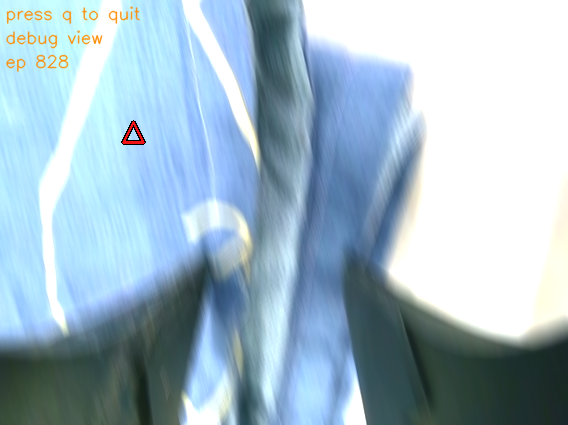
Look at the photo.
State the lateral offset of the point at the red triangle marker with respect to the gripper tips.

Left: 5.3 cm

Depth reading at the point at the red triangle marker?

Approximately 13.1 cm

